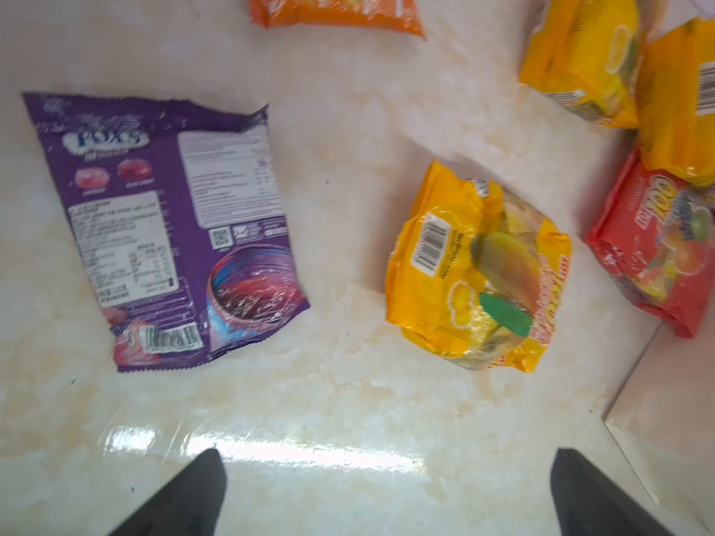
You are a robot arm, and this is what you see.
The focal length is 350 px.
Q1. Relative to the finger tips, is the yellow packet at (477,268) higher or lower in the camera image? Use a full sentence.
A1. In the camera image, the yellow packet at (477,268) appears higher than the finger tips.

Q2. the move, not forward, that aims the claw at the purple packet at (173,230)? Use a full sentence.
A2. Lining the jaws up with the purple packet at (173,230) requires a translation of 133 millimeters to the left and 10 millimeters up.

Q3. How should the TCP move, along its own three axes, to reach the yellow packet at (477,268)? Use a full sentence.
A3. The hand-frame displacement from the fingertips to the yellow packet at (477,268) is 77 millimeters to the right, 36 millimeters down and 191 millimeters forward.

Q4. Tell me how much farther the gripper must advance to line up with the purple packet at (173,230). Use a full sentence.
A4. Along the gripper's pointing direction, the purple packet at (173,230) lies ahead of the fingertips by 148 millimeters.

